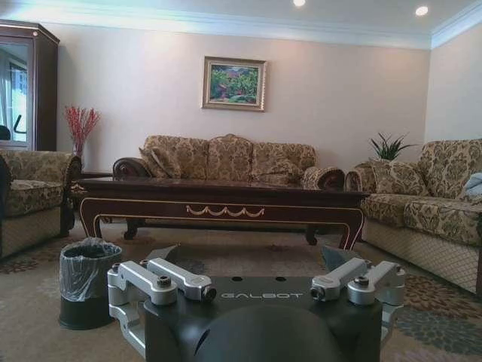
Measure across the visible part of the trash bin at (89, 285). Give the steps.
Physical size ≈ 36.0 cm
Edges: (89, 328), (90, 238)
Size in pixels = √((90 - 89)² + (328 - 238)²) = 90 px
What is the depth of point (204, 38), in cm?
368.8
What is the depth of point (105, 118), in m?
3.662
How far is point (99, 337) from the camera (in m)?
1.026
